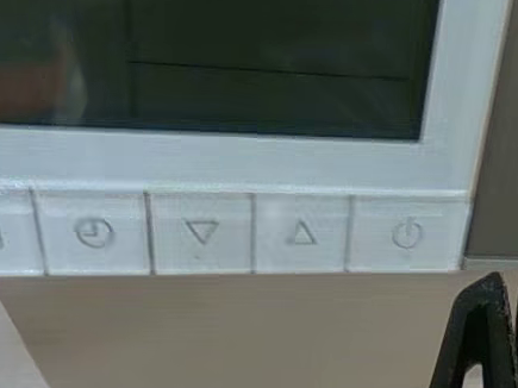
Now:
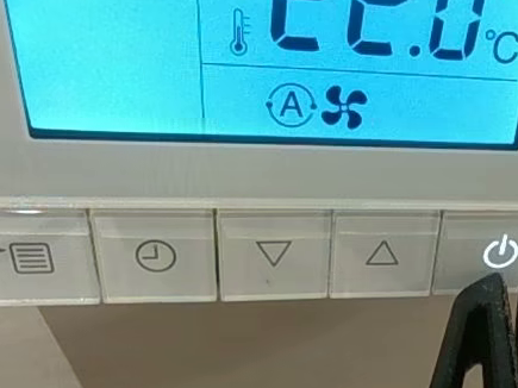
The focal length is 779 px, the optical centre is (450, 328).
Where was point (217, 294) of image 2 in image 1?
[151, 268]
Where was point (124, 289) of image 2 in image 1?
[66, 263]
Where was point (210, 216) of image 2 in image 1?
[143, 197]
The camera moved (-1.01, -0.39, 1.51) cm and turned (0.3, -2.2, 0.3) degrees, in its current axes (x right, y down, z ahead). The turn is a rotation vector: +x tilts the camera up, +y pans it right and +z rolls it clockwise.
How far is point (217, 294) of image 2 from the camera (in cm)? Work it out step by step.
In image 1: (151, 268)
Lens distortion: small
With the camera's turn undone = (151, 268) rotated by (-0.3, 2.2, -0.3) degrees = (185, 274)
Shift in x = 185 - 217 = -32 px
Pixels from centre = 185 - 450 = -265 px
Depth = (focal length * move right - pixels from centre * move ahead) / shift = (779 * (-1.01) - (-265) * 1.51) / (-32) = (-786.79 - (-400.15)) / (-32) = -386.64 / (-32) = 12.1 cm
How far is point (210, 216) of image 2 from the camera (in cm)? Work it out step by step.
In image 1: (143, 197)
Lens distortion: small
With the camera's turn undone = (143, 197) rotated by (-0.3, 2.2, -0.3) degrees = (177, 205)
Shift in x = 177 - 210 = -33 px
Pixels from centre = 177 - 450 = -273 px
Depth = (focal length * move right - pixels from centre * move ahead) / shift = (779 * (-1.01) - (-273) * 1.51) / (-33) = (-786.79 - (-412.23)) / (-33) = -374.56 / (-33) = 11.4 cm
